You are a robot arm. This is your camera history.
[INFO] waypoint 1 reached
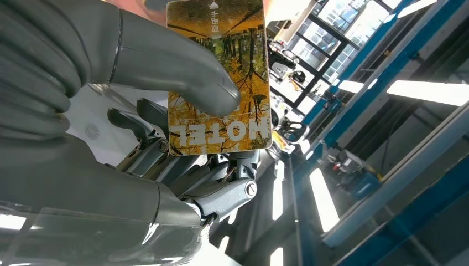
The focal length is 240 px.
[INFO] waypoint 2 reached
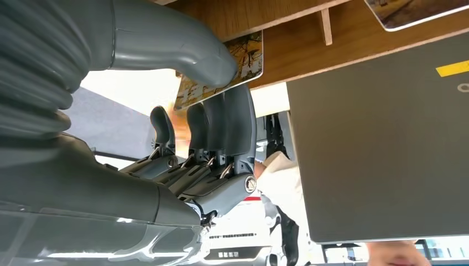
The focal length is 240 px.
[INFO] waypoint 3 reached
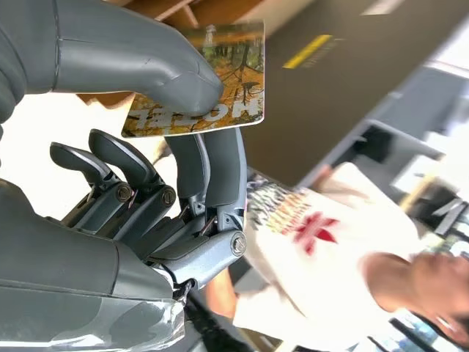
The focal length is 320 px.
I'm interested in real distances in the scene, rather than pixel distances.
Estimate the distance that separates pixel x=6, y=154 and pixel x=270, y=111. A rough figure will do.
0.3 meters
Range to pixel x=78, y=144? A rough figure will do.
0.4 meters
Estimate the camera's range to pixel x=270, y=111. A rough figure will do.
0.3 meters
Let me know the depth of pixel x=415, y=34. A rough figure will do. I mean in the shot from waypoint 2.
0.1 meters
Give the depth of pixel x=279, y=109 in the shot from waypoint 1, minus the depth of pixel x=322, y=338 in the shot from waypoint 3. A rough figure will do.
1.1 meters
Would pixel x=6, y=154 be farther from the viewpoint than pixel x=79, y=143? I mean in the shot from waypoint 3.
No
